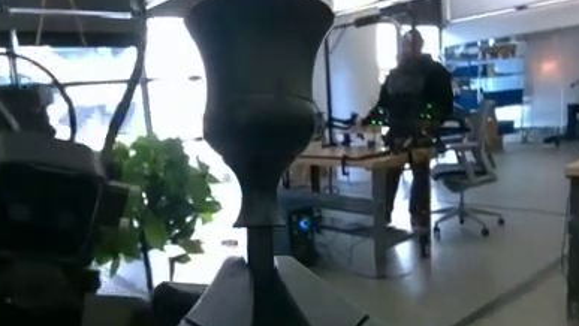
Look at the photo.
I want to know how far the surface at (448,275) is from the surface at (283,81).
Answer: 12.0 ft
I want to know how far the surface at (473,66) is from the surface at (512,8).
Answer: 2.1 ft
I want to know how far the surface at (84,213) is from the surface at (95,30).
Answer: 15.9 ft
